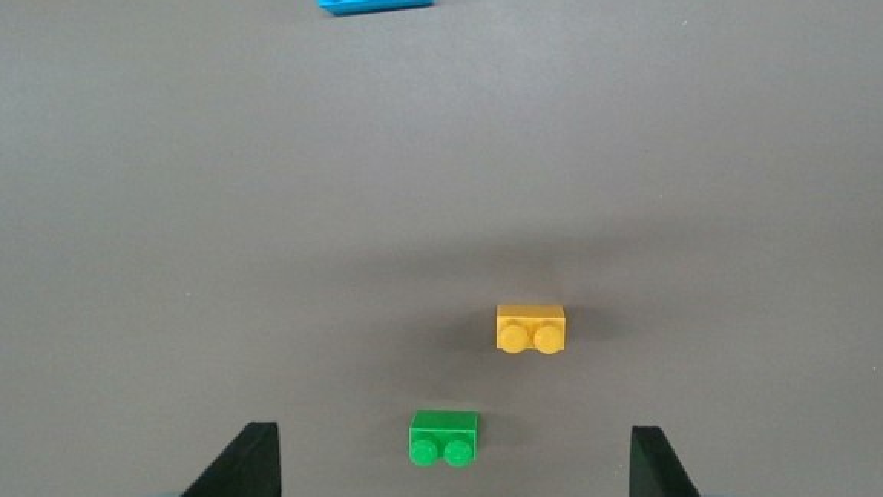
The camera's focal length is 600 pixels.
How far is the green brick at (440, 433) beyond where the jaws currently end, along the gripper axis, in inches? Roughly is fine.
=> Approx. 15 inches.
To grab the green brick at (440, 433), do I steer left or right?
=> Left.
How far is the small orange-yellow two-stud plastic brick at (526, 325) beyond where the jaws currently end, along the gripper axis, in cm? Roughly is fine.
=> Approx. 37 centimetres.
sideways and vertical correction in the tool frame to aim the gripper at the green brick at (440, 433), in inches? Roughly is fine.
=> Left 2 inches / down 7 inches.
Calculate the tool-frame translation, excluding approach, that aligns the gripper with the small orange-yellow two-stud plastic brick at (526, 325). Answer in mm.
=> Right 38 millimetres / down 73 millimetres.
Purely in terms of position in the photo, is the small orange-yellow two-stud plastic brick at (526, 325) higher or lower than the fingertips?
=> Higher.
